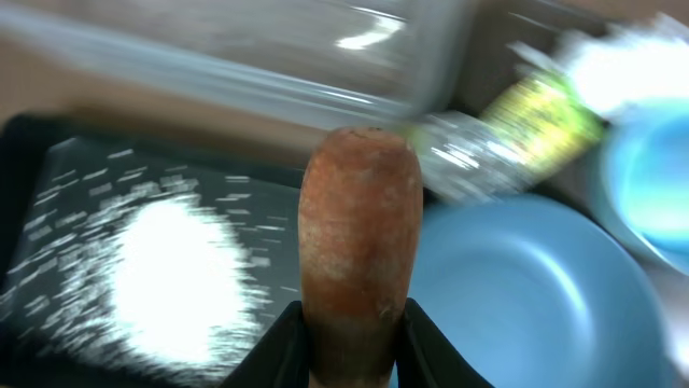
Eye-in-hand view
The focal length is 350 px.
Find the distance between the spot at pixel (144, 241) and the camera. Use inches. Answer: Maybe 10.9 in.
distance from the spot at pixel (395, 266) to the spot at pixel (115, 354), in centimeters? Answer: Close to 28.8 cm.
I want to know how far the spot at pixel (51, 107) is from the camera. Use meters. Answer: The depth is 0.295 m.
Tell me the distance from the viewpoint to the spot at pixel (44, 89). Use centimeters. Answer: The depth is 29.7 cm.
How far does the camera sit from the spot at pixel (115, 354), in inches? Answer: Looks like 10.5 in.
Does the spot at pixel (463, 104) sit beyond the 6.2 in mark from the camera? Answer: yes
